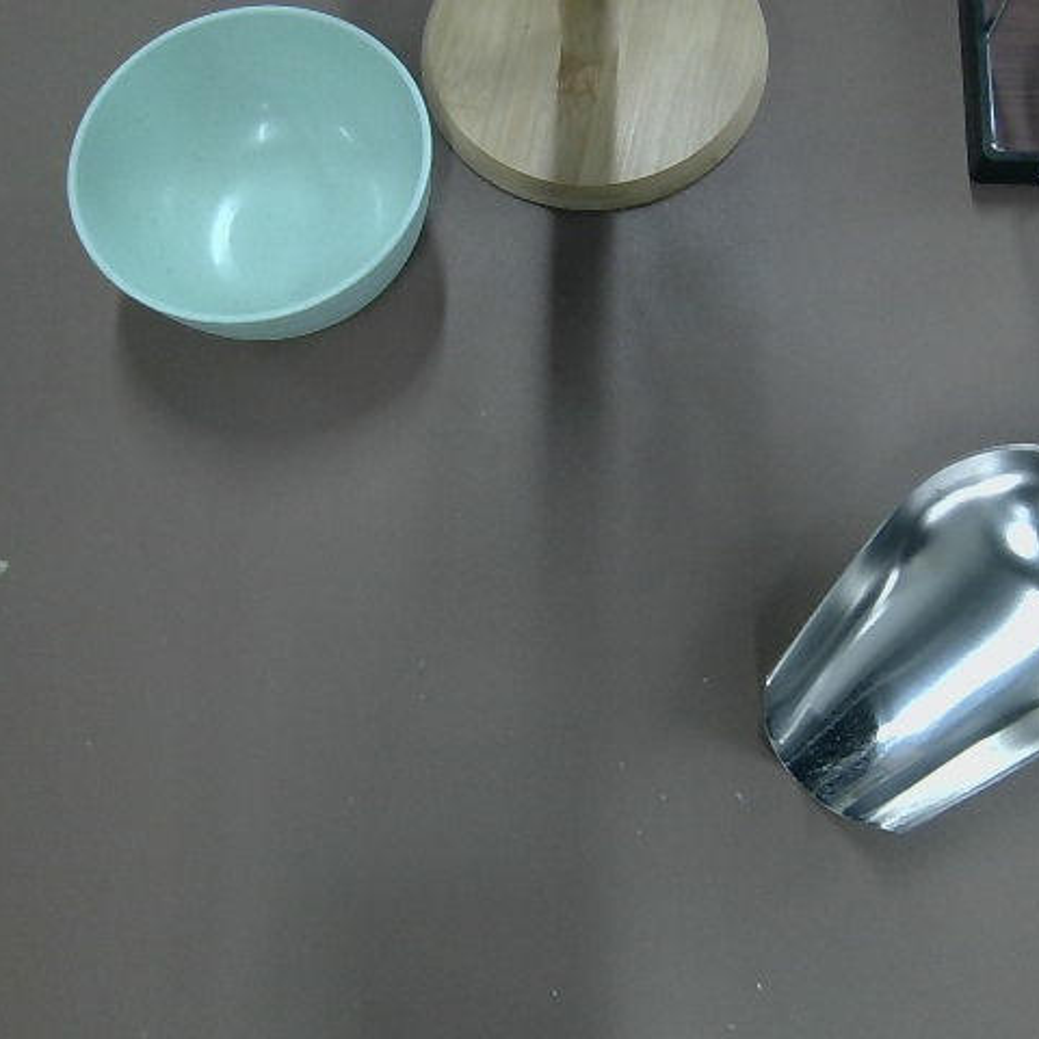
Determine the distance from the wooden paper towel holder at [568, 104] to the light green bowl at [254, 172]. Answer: around 13.5 centimeters
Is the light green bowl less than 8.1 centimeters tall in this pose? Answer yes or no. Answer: yes
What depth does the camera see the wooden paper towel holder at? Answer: around 42.3 centimeters
